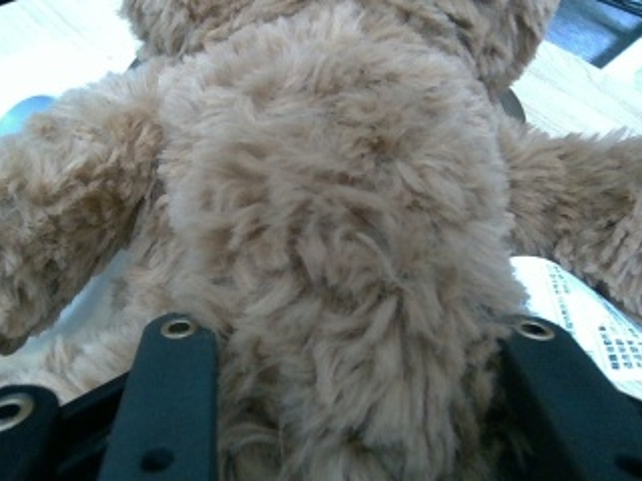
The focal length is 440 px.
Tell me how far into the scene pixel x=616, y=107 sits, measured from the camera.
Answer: 406 millimetres
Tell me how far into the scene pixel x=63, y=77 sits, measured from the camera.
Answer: 351 millimetres
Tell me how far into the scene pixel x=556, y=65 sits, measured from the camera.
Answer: 430 millimetres
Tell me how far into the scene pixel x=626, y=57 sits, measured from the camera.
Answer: 1457 millimetres
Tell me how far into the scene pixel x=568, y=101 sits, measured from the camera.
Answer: 403 millimetres
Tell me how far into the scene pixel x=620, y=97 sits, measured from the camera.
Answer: 415 millimetres
